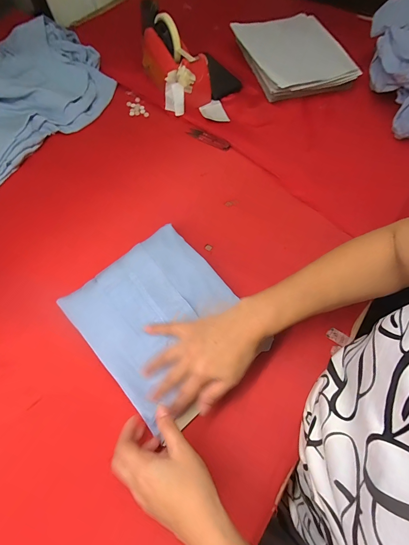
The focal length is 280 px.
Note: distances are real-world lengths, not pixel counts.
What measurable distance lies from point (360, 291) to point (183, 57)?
1.885 feet

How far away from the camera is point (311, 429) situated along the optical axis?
0.943ft

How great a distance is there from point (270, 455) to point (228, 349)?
16.0 centimetres

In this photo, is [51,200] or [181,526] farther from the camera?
[51,200]

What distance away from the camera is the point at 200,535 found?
24.1 cm

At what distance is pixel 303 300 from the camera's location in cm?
32.4

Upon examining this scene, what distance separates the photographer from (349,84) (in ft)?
2.040

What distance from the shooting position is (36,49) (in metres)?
0.621

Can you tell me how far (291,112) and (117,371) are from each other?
0.616 metres

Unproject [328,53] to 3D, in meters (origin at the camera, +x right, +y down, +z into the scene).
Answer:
(0.282, -0.500, 0.632)

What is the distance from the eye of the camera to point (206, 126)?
59.1 cm

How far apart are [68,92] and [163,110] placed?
0.212 m

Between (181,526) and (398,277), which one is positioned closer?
(181,526)

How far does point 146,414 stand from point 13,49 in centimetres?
83.9

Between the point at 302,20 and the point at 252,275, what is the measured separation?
0.696 metres

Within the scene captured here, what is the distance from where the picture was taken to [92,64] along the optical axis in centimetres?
63.8

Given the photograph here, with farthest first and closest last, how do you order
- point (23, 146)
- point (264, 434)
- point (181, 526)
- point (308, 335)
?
point (23, 146) > point (308, 335) > point (264, 434) > point (181, 526)

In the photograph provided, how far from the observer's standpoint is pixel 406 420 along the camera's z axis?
0.603 feet

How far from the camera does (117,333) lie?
37.7 centimetres

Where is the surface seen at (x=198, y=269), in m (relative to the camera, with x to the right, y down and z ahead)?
(-0.009, -0.004, 0.413)

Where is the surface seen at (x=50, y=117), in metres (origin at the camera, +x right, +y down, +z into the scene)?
(-0.322, -0.324, 0.582)

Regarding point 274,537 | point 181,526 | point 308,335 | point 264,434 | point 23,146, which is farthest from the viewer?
point 23,146

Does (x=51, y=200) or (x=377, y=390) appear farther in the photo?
(x=51, y=200)
